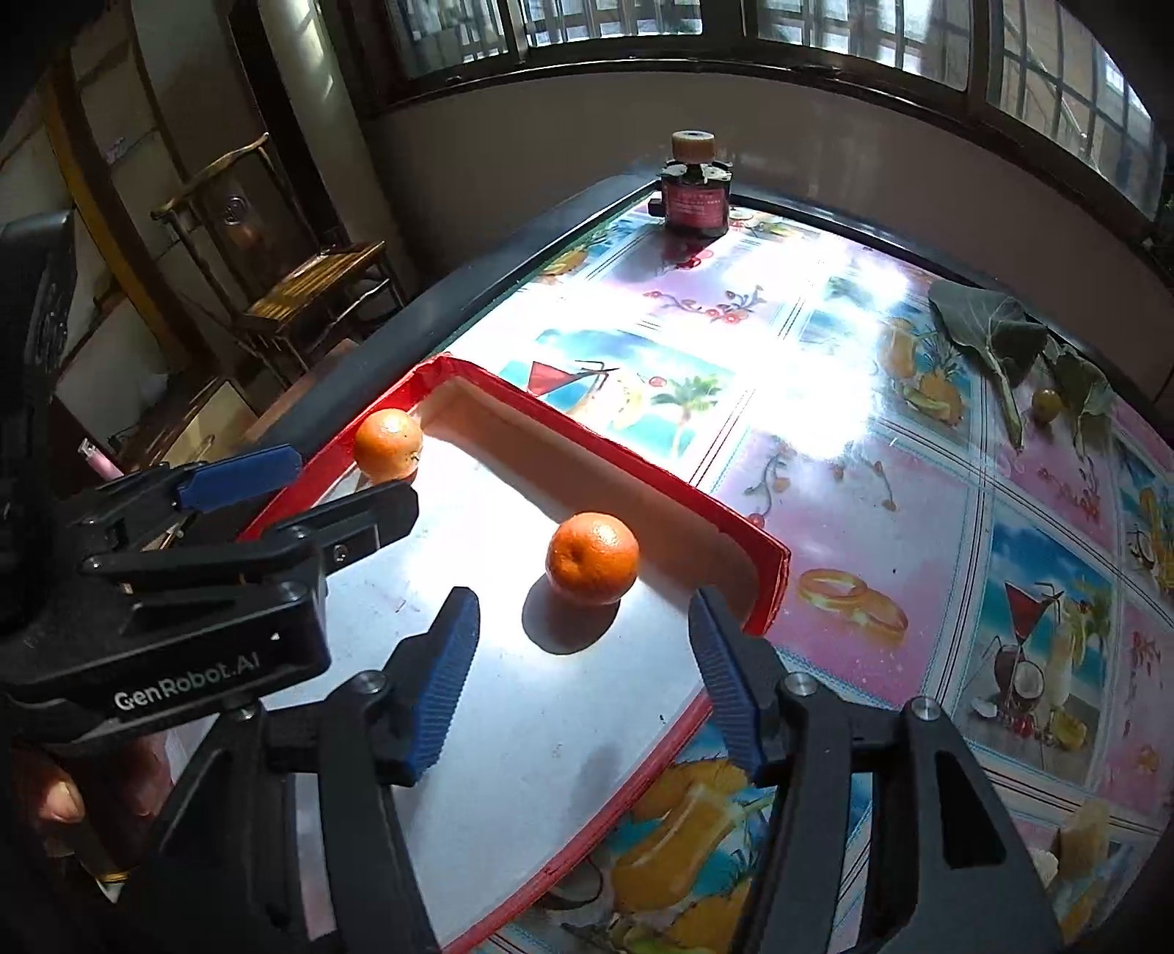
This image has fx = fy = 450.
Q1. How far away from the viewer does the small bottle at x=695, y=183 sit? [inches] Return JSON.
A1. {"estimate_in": 11.3}

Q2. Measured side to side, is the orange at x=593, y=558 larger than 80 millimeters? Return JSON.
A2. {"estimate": false}

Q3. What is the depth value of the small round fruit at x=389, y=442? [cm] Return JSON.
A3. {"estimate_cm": 19.8}

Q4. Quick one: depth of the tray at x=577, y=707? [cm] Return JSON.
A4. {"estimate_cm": 15.3}

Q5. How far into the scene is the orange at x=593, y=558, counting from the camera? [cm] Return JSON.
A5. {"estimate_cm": 15.4}

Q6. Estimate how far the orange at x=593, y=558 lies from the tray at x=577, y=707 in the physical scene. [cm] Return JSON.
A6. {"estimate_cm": 5.7}

